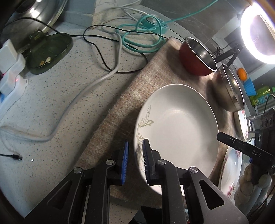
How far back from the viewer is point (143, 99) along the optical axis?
0.17 metres

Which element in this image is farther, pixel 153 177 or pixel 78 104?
pixel 78 104

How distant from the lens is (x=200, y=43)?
13.18 inches

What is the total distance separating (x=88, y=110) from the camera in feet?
0.53

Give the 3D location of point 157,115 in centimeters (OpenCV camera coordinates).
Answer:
(3.3, 0.1, 15.6)

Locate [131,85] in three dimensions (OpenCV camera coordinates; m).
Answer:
(-0.006, -0.046, 0.163)

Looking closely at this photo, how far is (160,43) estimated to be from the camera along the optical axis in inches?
10.33

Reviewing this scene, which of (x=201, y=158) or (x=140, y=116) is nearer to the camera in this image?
(x=140, y=116)

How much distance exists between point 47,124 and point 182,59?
0.31 meters

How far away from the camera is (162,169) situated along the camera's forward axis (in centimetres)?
7.1

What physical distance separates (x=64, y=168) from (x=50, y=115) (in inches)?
3.58

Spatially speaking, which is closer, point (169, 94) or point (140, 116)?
point (140, 116)

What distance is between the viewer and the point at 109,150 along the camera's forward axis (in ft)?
0.43

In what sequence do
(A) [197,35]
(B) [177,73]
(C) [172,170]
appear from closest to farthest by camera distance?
1. (C) [172,170]
2. (B) [177,73]
3. (A) [197,35]

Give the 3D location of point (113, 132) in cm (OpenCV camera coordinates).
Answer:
(-2.9, 2.4, 13.8)

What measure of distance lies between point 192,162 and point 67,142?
21.4 centimetres

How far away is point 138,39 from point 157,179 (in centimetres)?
32.5

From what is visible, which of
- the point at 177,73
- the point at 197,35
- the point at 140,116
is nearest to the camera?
the point at 140,116

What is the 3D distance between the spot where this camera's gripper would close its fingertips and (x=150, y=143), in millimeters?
26

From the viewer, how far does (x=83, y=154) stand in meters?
0.12

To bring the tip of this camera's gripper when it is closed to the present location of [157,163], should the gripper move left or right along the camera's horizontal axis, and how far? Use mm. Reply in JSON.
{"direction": "right", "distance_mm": 17}

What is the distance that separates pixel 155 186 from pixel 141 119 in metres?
0.09

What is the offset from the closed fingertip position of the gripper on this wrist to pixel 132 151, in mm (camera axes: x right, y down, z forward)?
(-5, 16, 8)

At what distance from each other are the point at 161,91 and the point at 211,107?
0.18 meters

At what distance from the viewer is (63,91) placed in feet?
0.51

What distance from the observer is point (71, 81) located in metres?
0.16

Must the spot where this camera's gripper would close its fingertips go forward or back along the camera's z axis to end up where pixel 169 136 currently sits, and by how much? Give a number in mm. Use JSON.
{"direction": "forward", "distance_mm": 27}
